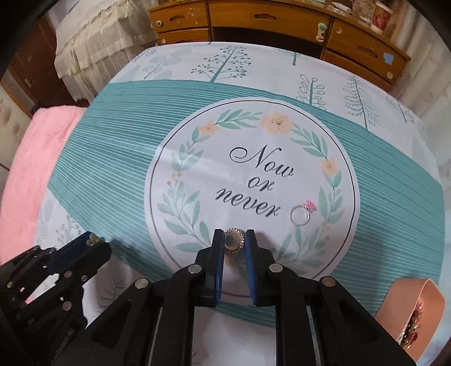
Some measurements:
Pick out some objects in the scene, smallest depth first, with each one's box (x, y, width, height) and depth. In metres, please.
1. jewelry: [86, 232, 19, 15], 0.110 m
2. jewelry: [224, 228, 20, 25], 0.126 m
3. jewelry: [289, 199, 27, 27], 0.135 m

